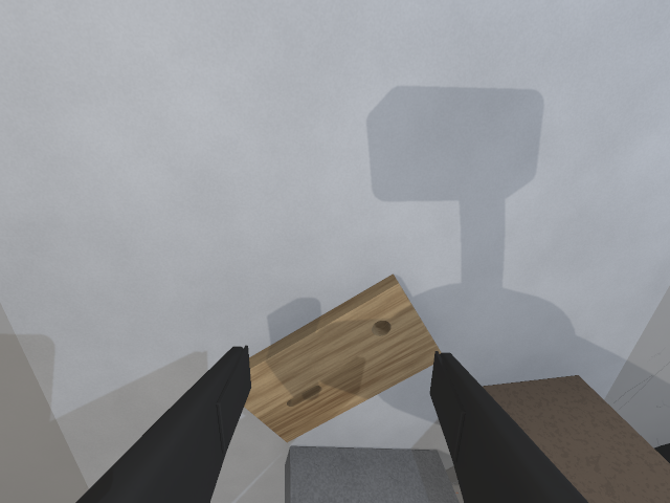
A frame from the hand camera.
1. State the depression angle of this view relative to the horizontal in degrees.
roughly 63 deg
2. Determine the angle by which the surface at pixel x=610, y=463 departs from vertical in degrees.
roughly 0 deg
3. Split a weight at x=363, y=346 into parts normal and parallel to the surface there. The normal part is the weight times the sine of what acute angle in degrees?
roughly 90 deg
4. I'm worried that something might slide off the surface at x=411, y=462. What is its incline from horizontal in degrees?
roughly 90 deg
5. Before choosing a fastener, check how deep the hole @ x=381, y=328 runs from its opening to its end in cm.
roughly 0.6 centimetres
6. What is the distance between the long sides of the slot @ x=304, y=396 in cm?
roughly 0.5 centimetres
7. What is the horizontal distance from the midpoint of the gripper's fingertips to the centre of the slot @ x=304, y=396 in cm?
roughly 4.1 centimetres
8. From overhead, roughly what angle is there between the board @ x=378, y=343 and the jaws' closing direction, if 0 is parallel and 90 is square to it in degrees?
roughly 32 deg
